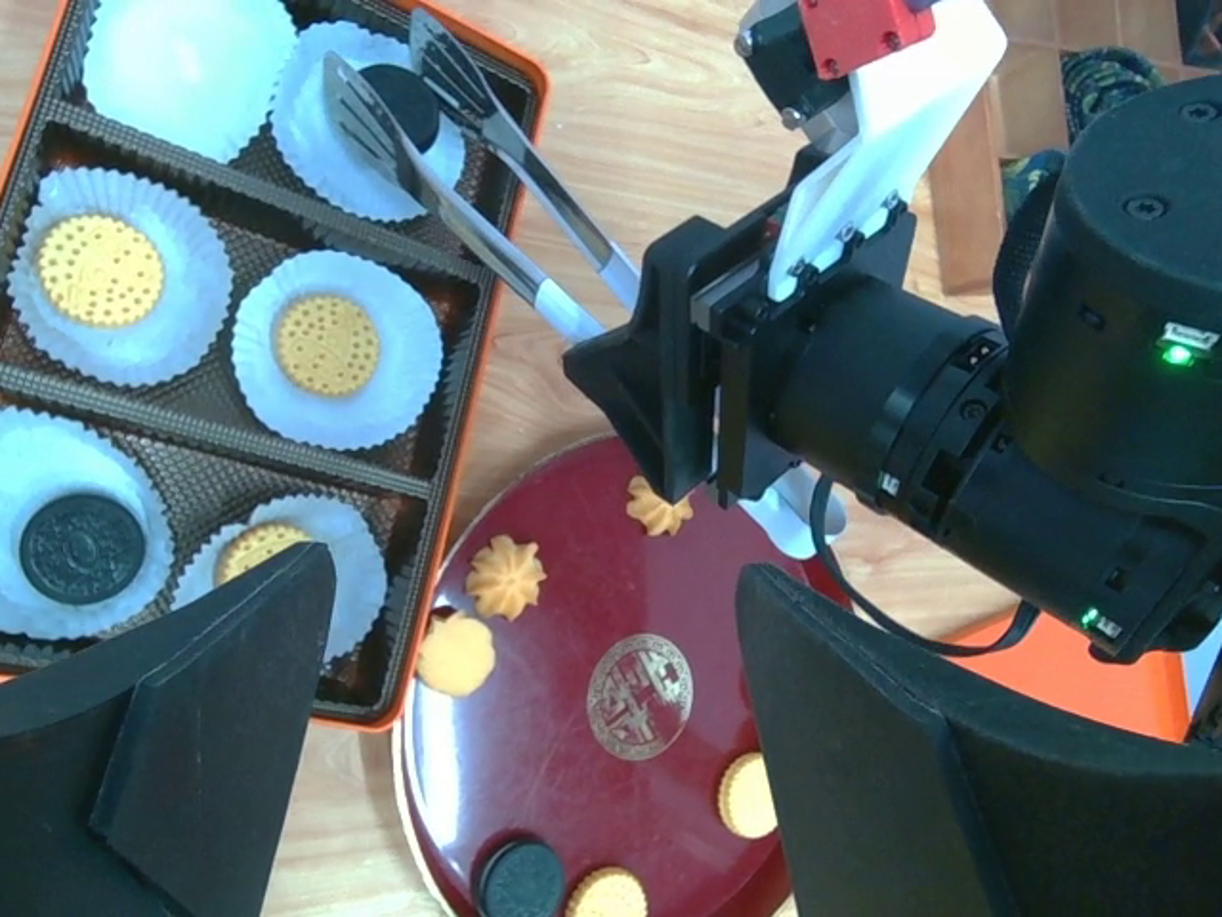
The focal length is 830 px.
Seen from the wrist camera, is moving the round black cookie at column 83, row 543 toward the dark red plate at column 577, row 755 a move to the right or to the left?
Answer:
right
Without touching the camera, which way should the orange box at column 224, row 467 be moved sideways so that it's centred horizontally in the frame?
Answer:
right
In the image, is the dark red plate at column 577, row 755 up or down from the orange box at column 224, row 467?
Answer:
down
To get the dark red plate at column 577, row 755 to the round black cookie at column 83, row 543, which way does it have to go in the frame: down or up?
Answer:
up
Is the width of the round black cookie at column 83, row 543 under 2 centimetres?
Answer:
no
